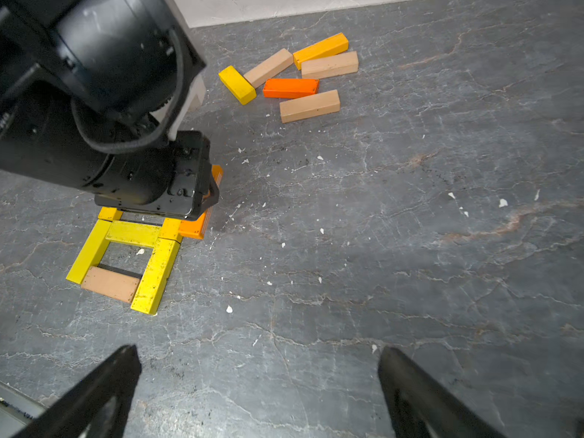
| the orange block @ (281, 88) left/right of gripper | Right |
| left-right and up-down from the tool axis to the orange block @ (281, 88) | Right: 28 millimeters; up: 80 millimeters |
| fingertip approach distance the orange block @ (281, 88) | 397 millimeters |
